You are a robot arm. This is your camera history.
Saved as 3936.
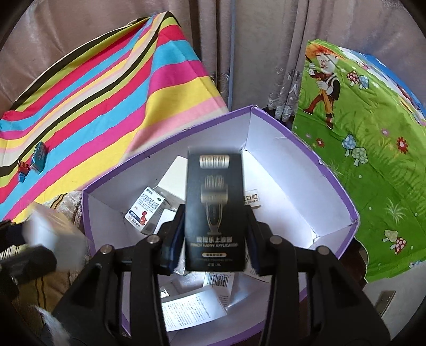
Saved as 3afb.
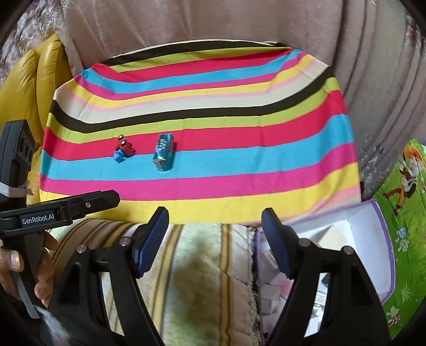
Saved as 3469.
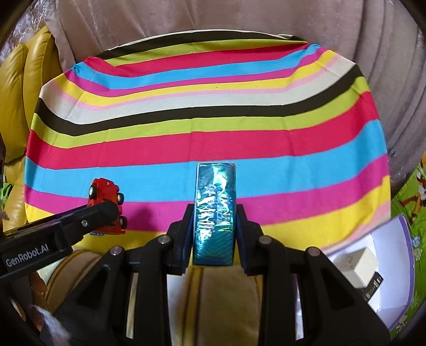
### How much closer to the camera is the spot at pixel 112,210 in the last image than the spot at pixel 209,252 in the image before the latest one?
5.6 centimeters

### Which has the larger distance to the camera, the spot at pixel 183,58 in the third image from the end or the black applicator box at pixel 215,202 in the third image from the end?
the spot at pixel 183,58 in the third image from the end

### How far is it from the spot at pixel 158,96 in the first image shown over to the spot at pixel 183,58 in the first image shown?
9.8 centimeters

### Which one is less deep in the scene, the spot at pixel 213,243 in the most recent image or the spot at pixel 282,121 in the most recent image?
the spot at pixel 213,243 in the most recent image

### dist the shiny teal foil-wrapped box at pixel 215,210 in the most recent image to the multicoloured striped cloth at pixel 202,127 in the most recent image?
22.4 centimeters

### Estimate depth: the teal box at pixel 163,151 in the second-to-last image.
28.2 centimeters

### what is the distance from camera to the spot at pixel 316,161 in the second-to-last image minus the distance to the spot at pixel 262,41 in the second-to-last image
-22.4 centimeters

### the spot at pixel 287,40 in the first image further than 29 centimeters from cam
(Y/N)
Y

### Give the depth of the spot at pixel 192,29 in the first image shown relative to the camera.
44.1 centimeters

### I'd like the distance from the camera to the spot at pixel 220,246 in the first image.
8.5 centimeters

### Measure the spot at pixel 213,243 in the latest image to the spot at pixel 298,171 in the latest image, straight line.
19.5 centimeters

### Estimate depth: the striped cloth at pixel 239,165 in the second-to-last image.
29.9 centimeters

